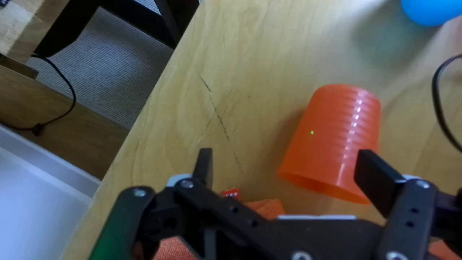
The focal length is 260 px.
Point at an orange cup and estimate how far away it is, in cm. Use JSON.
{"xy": [330, 141], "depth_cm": 19.6}
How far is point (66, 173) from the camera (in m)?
0.937
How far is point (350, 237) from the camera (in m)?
0.087
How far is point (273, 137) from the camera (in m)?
0.261
